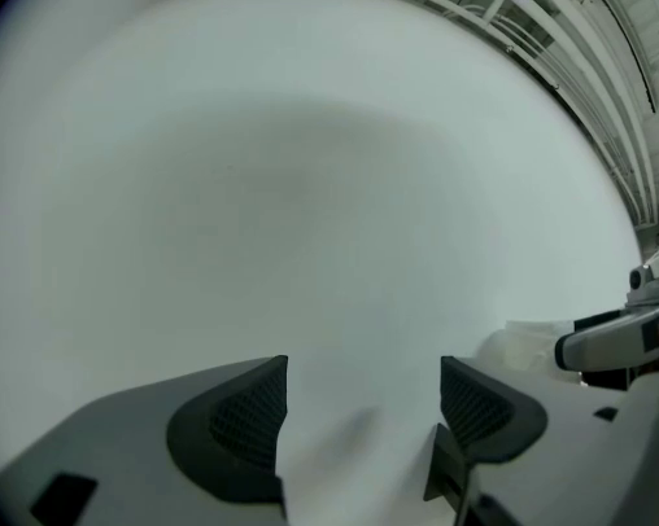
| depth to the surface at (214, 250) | 123 mm |
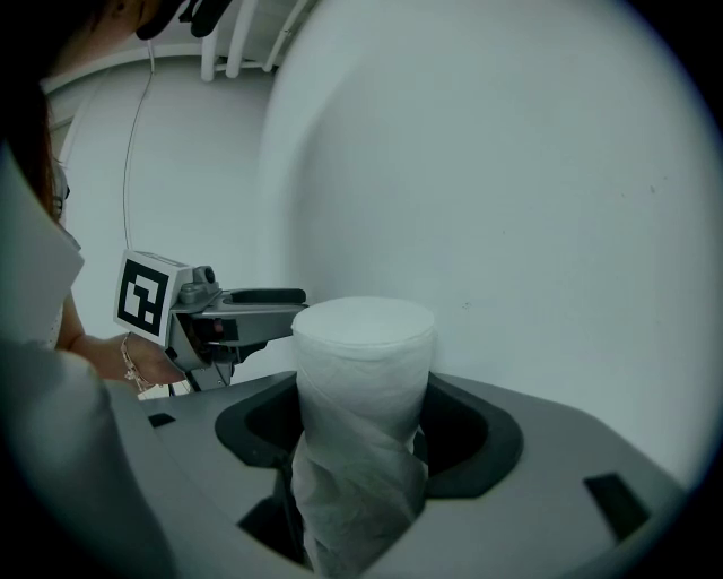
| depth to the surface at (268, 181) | 455 mm |
